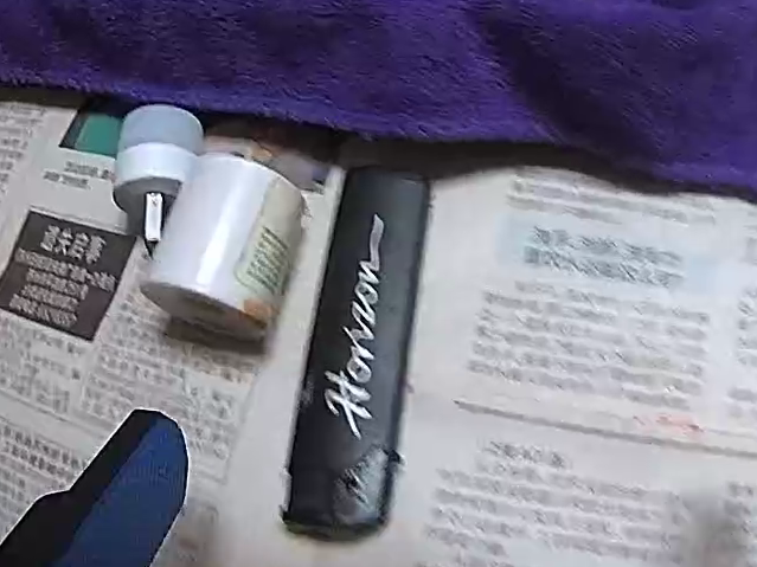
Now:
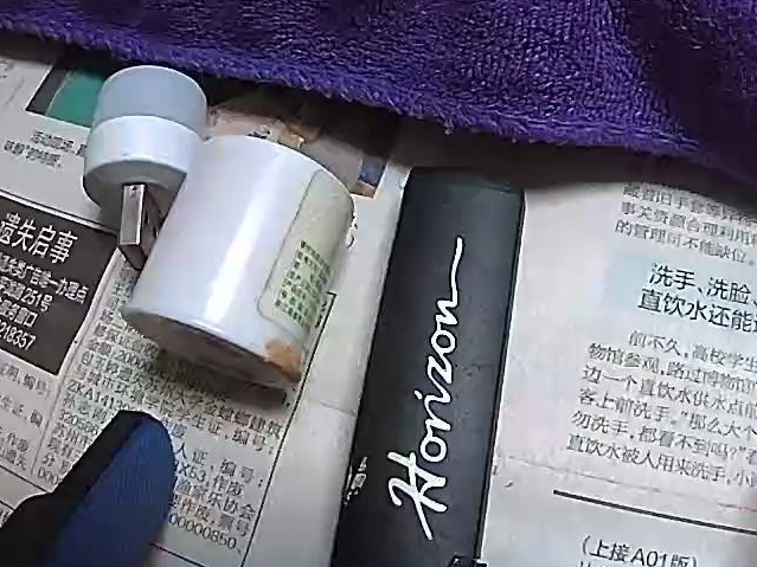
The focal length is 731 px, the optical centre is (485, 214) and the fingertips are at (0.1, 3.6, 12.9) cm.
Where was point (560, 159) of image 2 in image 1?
[459, 152]
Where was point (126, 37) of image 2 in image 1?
[132, 84]
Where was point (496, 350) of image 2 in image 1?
[408, 299]
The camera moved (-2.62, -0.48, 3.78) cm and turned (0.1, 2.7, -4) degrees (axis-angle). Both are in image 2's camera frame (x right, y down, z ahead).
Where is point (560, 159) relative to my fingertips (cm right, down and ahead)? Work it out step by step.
In image 1: (459, 152)
Lens distortion: small
With the camera's turn undone = (459, 152) rotated by (-0.1, -2.7, 4) degrees = (429, 150)
Shift in x = 429 - 560 = -131 px
Pixels from centre = 429 - 485 = -56 px
Depth = (focal length * move right - pixels from centre * move ahead) / shift = (731 * (-2.62) - (-56) * 3.78) / (-131) = (-1915.22 - (-211.68)) / (-131) = -1703.54 / (-131) = 13.0 cm
Right of the camera = (x - centre x) * depth / focal length = (560 - 485) * 13.0 / 731 = 1.3 cm
Down from the camera = (y - centre y) * depth / focal length = (159 - 214) * 13.0 / 731 = -1.0 cm
Offset = (right, down, depth) - fingertips = (1.3, -1.0, 13.0) - (0.1, 3.6, 12.9) = (1.2, -4.6, 0.1) cm
If I closed now, would that point be between the fingertips? no
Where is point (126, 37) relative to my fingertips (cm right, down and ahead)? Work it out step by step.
In image 1: (132, 84)
Lens distortion: too large to triangulate
Estimated depth ≈ 13.5 cm
Right of the camera ≈ -7.4 cm
Down from the camera ≈ -3.7 cm
Offset = (right, down, depth) - fingertips = (-7.4, -3.7, 13.5) - (0.1, 3.6, 12.9) = (-7.5, -7.3, 0.6) cm
If I closed now, would that point be between the fingertips? no
